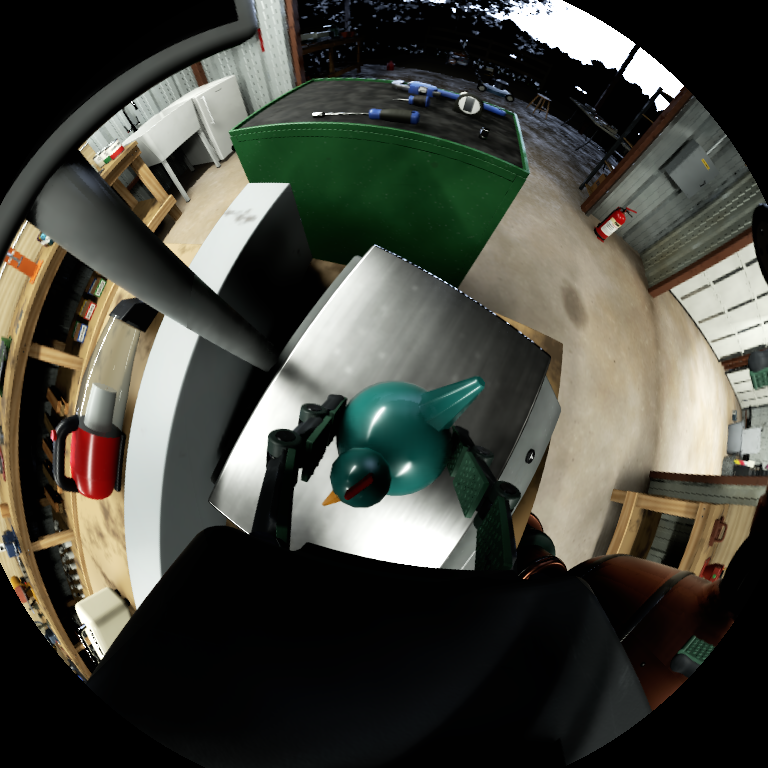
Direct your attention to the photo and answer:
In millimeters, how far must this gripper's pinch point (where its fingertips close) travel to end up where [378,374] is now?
70

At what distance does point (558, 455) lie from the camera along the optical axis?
3.973 ft

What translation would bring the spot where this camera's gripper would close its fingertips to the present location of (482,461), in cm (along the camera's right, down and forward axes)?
(4.9, 0.9, -3.1)

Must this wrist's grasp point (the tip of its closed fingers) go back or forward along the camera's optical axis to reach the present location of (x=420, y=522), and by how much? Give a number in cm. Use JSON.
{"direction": "forward", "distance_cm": 3.6}

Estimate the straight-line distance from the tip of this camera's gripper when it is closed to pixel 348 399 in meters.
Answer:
0.066

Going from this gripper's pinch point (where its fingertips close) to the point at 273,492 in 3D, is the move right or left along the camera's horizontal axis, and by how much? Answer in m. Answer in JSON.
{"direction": "left", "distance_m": 0.045}

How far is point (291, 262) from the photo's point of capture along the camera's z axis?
28.8cm

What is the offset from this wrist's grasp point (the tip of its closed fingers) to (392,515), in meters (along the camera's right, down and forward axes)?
(-0.001, 0.079, 0.036)

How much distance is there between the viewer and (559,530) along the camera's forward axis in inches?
44.86

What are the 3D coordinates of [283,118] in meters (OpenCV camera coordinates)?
(-0.234, -0.617, 0.326)

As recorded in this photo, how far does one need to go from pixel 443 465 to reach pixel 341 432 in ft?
0.216

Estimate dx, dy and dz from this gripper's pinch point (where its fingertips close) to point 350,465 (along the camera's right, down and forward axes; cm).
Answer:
(-2.3, 0.2, -5.4)

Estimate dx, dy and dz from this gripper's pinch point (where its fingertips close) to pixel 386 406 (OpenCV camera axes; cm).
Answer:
(-0.7, -2.3, -2.4)

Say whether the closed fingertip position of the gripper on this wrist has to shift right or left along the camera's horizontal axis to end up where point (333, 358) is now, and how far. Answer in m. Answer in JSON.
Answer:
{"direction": "left", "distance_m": 0.052}

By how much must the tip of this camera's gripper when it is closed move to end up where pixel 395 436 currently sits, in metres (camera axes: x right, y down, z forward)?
(-0.002, -0.007, -0.030)

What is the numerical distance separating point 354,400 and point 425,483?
0.068 m

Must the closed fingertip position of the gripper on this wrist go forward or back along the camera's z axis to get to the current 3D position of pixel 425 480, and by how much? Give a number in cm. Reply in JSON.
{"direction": "back", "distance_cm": 2.6}

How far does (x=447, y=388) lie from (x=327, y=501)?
0.287ft

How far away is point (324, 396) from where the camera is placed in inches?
8.45

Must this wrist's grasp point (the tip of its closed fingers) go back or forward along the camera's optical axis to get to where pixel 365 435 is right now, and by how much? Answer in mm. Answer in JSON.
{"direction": "back", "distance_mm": 28}
